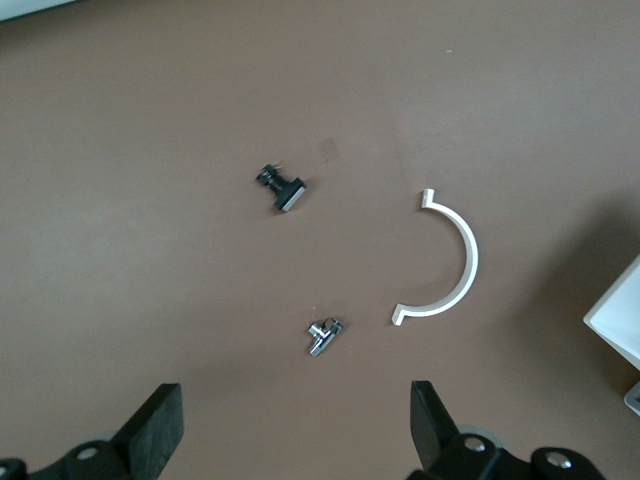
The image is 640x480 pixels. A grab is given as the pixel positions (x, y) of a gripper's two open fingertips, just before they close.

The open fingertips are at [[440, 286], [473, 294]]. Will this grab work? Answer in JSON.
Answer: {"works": true}

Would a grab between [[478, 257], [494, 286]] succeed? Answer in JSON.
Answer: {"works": false, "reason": "finger_hits_object"}

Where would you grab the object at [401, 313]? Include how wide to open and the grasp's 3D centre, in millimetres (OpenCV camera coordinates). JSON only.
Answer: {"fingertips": [[458, 267], [479, 272]], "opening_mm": 31, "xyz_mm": [207, 37, 549]}

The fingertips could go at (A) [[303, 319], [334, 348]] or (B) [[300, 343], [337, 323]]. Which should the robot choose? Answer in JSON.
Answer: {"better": "A", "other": "finger_hits_object"}

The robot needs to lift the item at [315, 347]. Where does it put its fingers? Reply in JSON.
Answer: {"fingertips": [[304, 320], [334, 345]]}

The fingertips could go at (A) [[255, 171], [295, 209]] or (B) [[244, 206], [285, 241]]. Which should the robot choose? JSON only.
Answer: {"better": "A", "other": "misses"}

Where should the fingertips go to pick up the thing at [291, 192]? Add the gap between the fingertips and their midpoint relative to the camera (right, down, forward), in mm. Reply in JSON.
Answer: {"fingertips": [[264, 214], [302, 164]], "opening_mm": 85, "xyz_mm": [-55, -76, 538]}

